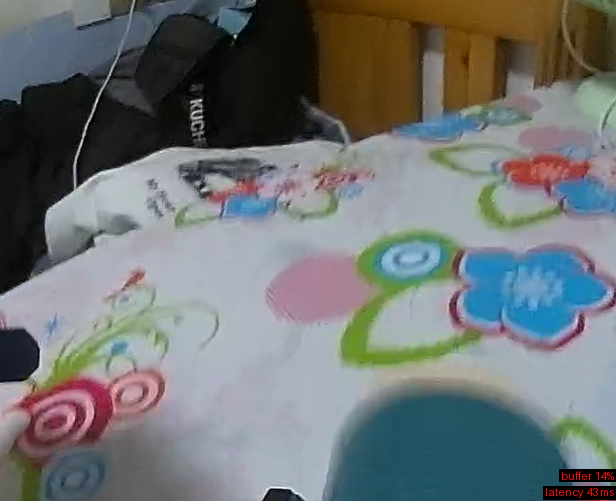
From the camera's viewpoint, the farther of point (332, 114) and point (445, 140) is point (332, 114).
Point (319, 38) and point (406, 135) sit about 63.4 centimeters from each other.
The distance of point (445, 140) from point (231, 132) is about 58.6 centimeters.
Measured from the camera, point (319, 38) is 103.6 centimeters away.
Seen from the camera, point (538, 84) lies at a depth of 68.1 centimeters.
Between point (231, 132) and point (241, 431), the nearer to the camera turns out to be point (241, 431).
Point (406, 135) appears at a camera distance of 47.6 centimeters.
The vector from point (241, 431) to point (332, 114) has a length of 92.3 centimeters.
